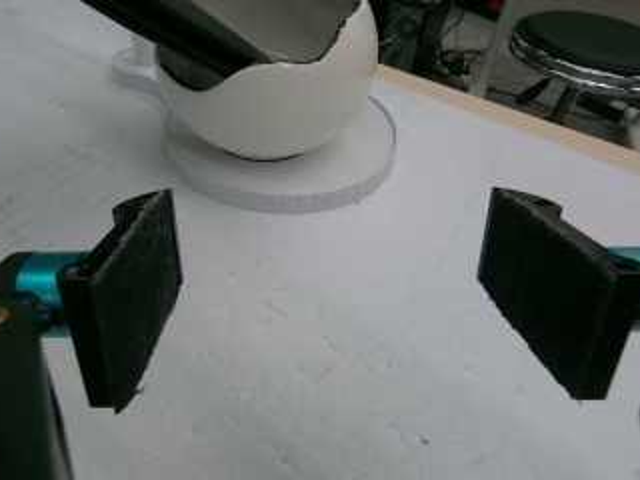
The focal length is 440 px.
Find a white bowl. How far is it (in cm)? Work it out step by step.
Pixel: (271, 113)
Endpoints: (159, 80), (371, 80)
Span in pixels = 371 - 159 = 212 px
True span: about 11.8 cm
Distance = focal length * true span / span in pixels = 440 * 11.8 / 212 = 24.5 cm
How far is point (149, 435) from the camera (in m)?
0.172
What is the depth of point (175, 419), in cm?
17.6
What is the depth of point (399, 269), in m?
0.238
